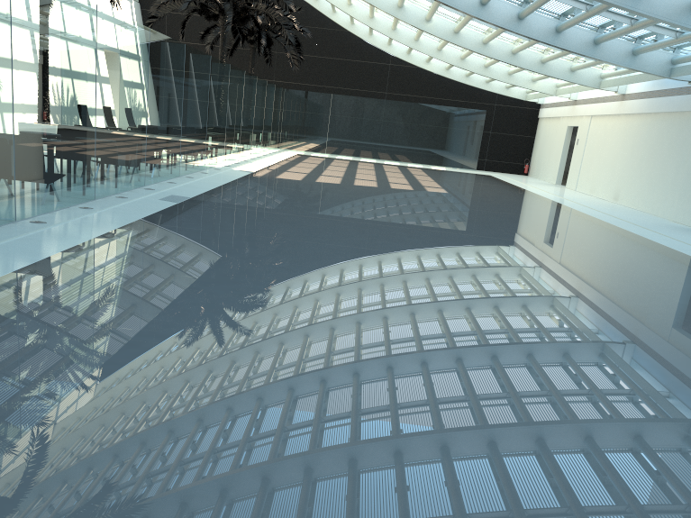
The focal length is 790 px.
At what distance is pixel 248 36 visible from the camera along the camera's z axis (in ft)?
116

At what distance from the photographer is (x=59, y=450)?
133 inches

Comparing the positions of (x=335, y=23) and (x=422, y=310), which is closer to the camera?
(x=422, y=310)

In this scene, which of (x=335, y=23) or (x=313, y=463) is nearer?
(x=313, y=463)

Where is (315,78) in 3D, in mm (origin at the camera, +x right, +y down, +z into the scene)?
(-1454, -8282, 39202)

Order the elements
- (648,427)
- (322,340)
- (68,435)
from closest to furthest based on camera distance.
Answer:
(68,435), (648,427), (322,340)

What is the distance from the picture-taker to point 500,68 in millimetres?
32527

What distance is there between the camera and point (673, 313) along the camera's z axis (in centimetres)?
846

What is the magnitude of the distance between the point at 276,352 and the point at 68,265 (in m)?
3.00

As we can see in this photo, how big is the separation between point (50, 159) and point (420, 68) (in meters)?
30.7

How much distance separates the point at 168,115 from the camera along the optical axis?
53.0 feet

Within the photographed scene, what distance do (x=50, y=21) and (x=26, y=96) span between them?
1.13 meters

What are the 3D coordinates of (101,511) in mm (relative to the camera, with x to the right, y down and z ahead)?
(-948, 965, 2888)

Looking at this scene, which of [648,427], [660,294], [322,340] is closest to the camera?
[648,427]

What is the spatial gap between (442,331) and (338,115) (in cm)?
3243

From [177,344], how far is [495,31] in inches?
812

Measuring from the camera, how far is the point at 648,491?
12.3 feet

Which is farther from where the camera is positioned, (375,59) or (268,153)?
(375,59)

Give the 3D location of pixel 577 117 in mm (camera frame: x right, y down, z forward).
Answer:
(8810, -5214, 32095)

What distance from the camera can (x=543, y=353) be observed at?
6167 mm

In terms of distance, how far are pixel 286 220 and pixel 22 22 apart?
477 cm

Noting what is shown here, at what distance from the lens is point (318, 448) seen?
3774 millimetres

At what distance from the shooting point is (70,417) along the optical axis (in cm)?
377
